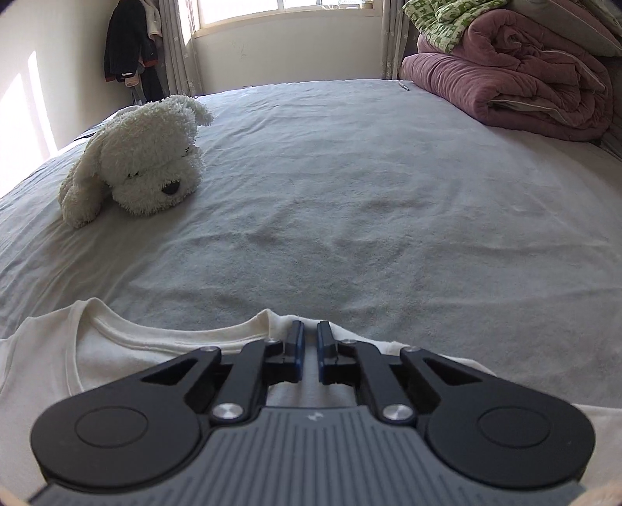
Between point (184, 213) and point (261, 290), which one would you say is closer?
point (261, 290)

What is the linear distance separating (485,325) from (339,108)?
1.796 ft

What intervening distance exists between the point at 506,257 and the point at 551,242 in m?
0.065

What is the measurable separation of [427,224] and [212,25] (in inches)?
92.94

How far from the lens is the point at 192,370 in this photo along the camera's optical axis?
0.236ft

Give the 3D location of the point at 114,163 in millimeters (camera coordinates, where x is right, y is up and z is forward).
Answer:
(-206, 99, 237)

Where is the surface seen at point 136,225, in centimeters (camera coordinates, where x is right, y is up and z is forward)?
(-18.2, 3.3, 25.8)

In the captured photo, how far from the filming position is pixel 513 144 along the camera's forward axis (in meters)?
0.385

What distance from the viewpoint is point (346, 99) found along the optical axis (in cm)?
64.3

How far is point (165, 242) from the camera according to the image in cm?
23.1

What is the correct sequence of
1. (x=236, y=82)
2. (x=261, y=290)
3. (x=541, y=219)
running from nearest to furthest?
(x=261, y=290), (x=541, y=219), (x=236, y=82)

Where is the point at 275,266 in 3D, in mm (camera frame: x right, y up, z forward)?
(-26, -5, 196)

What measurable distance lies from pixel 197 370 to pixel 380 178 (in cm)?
26.5

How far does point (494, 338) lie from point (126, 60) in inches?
93.60

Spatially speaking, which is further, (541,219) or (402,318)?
(541,219)

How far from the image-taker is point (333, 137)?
1.320ft

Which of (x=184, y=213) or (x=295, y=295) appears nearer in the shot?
(x=295, y=295)

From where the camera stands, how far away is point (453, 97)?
56.6cm

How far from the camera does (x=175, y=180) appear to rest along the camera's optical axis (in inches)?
10.74

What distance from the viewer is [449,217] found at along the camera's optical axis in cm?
22.9

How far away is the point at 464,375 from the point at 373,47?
2.195m

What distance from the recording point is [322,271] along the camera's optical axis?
0.190 meters

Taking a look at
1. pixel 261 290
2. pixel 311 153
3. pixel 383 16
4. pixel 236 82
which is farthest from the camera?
pixel 236 82
